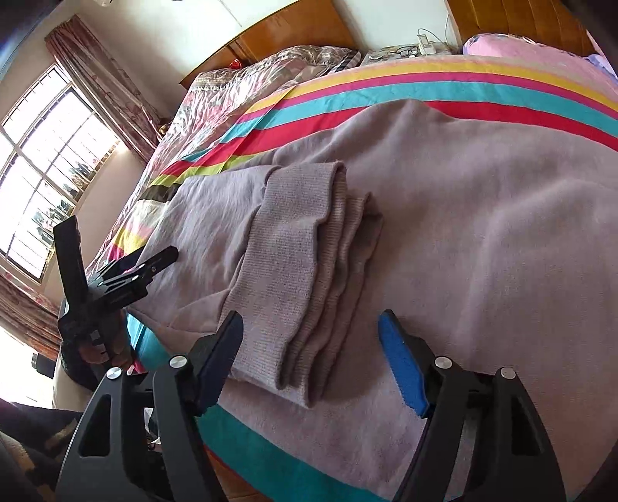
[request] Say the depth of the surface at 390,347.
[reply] 9.2 centimetres.
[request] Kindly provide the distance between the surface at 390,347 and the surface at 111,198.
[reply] 240.8 centimetres.
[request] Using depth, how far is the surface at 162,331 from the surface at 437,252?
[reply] 23.4 centimetres.
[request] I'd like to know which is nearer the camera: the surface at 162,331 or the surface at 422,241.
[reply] The surface at 422,241.
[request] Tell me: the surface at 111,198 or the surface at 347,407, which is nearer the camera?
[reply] The surface at 347,407.
